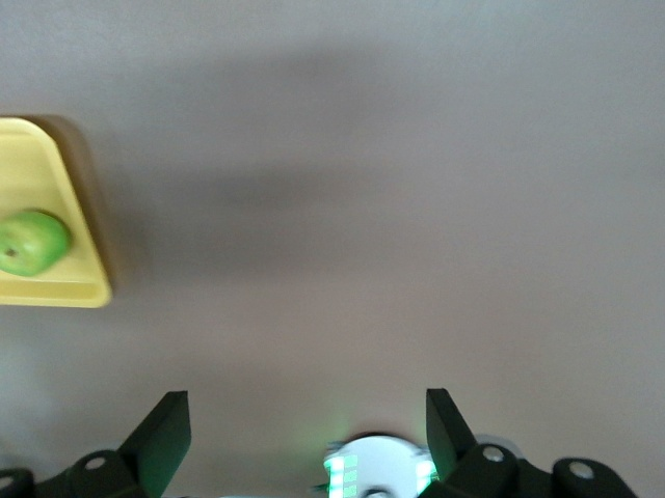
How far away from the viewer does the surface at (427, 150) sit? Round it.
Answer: 44 cm
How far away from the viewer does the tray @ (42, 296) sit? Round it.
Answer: 58 cm
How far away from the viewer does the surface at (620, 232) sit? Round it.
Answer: 47 cm
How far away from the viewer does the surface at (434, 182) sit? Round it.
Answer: 46 cm
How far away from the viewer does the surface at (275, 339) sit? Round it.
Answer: 61 cm
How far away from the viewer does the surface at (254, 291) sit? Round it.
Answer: 57 cm
